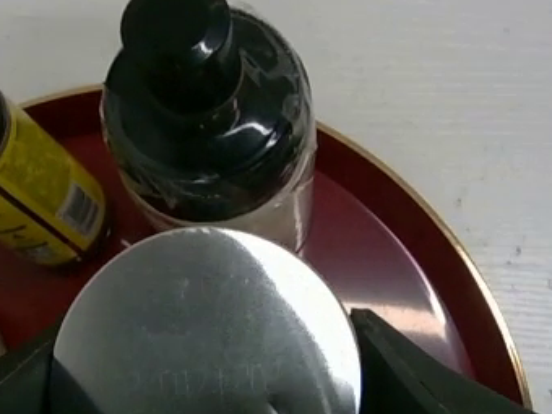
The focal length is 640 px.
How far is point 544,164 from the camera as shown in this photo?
284 millimetres

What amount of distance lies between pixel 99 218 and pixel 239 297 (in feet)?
0.520

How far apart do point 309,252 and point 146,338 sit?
16.7 cm

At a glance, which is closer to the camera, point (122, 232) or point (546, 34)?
point (122, 232)

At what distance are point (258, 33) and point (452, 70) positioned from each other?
150 mm

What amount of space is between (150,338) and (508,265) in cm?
20.1

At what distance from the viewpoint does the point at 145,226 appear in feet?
0.908

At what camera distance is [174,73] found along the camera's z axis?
14.5 cm

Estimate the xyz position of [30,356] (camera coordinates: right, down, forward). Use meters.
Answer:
(-0.043, 0.026, 0.108)

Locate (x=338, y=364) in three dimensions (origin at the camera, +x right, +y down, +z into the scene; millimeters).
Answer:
(10, 27, 108)

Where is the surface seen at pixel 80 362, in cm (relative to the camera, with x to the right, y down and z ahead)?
(-3.5, 2.7, 10.9)

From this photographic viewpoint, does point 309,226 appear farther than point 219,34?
Yes

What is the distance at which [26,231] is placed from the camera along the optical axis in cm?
21.8

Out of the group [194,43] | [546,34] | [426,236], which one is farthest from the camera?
[546,34]

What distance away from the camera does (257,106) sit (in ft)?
0.547

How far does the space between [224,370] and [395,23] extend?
23.8cm

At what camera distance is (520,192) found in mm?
281

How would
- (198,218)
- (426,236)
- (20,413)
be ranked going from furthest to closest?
(426,236) → (198,218) → (20,413)

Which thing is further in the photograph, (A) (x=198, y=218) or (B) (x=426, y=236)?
(B) (x=426, y=236)

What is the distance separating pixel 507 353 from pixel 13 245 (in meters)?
0.185

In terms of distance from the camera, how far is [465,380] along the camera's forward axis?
0.326 ft

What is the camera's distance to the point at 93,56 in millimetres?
306

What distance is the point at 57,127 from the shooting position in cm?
27.9
